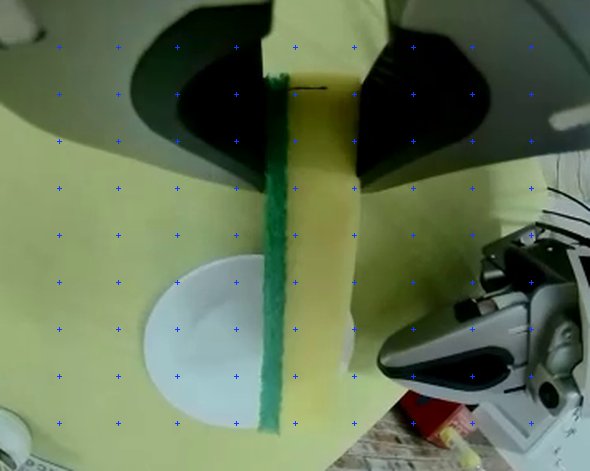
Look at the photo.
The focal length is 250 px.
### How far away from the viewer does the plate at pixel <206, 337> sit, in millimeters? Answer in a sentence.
The distance from the camera to the plate at pixel <206, 337> is 158 mm.

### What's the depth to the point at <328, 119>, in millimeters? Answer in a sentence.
The point at <328, 119> has a depth from the camera of 93 mm.

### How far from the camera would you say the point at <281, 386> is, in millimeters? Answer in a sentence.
In camera coordinates, the point at <281, 386> has a depth of 95 mm.

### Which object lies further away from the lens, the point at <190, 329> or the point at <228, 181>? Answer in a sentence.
Comparing the point at <228, 181> and the point at <190, 329>, the more distant object is the point at <190, 329>.

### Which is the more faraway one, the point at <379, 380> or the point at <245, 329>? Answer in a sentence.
Of the point at <379, 380> and the point at <245, 329>, the one with the larger depth is the point at <379, 380>.

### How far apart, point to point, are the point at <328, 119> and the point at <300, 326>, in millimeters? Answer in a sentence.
The distance of the point at <328, 119> from the point at <300, 326> is about 80 mm.

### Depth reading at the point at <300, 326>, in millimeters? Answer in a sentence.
The range from the camera to the point at <300, 326> is 95 mm.

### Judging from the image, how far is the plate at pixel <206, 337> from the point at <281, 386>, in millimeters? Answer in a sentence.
The point at <281, 386> lies at a distance from the plate at pixel <206, 337> of about 85 mm.

